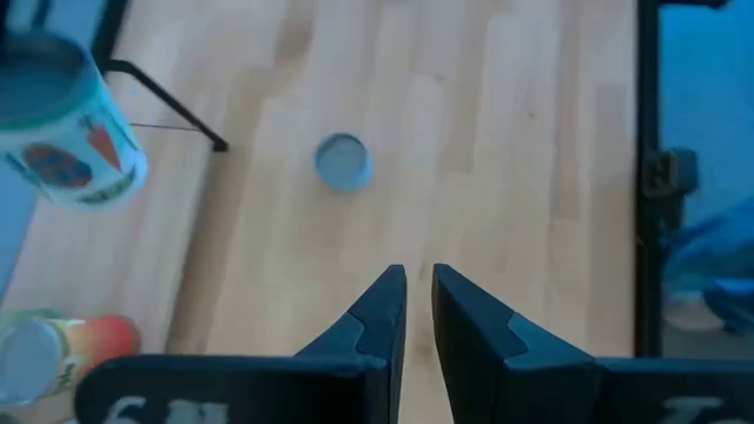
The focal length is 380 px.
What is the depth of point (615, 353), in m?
0.41
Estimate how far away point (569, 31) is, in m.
0.50
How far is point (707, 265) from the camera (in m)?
0.41
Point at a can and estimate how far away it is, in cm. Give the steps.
Position in the image: (53, 349)
Edges: (68, 319), (70, 387)
Size in the image = √((70 - 68)² + (387 - 319)²) = 68 px
Physical size ≈ 5.9 cm
Depth = focal length × physical size / size in the image = 380 × 5.9 / 68 = 33.0 cm
